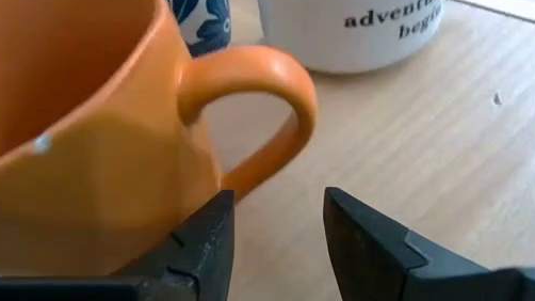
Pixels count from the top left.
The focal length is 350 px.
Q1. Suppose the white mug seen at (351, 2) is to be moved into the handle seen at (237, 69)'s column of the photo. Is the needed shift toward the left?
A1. Yes

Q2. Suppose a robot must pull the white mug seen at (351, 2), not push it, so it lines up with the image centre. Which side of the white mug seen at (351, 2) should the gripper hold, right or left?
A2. Left

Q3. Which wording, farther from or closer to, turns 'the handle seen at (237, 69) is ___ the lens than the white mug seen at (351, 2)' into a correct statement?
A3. Closer to

